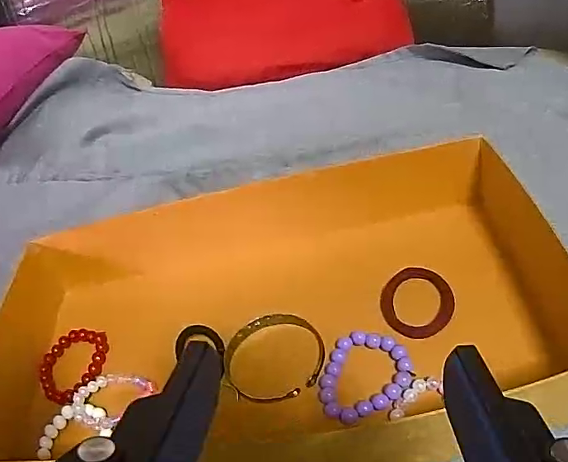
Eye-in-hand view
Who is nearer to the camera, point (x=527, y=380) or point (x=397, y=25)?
Point (x=527, y=380)
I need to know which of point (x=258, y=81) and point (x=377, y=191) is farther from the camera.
Point (x=258, y=81)
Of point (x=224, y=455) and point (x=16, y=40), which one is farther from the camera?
Point (x=16, y=40)
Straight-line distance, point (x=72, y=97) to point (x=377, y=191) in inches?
18.7 inches
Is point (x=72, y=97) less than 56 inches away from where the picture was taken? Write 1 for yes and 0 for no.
1
